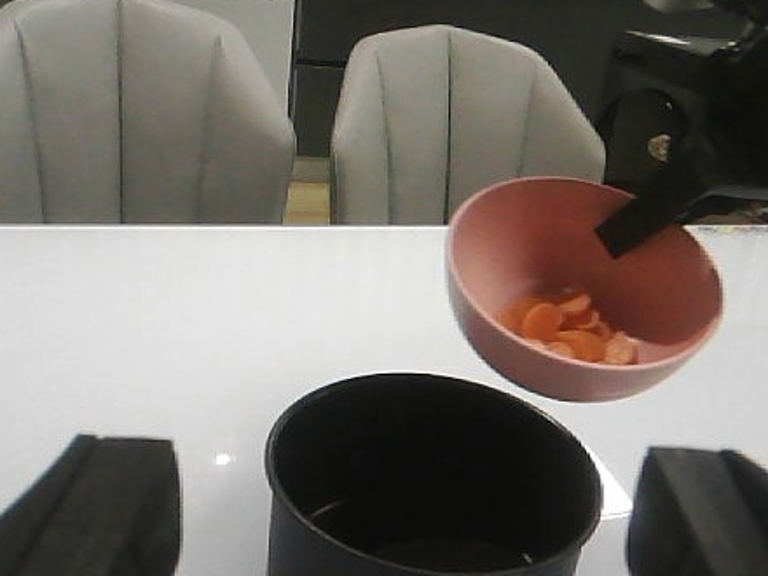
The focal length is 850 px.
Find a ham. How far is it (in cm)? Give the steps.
Pixel: (568, 327)
Endpoints: (507, 312), (632, 337)
Apparent span = sqrt((632 - 507)**2 + (337 - 312)**2) = 127 px
Physical span ~ 6.4 cm
Distance = focal length * physical span / apparent span = 850 * 6.4 / 127 = 42.8 cm
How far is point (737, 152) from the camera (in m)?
0.37
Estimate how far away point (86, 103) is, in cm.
128.6
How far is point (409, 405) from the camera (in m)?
0.51
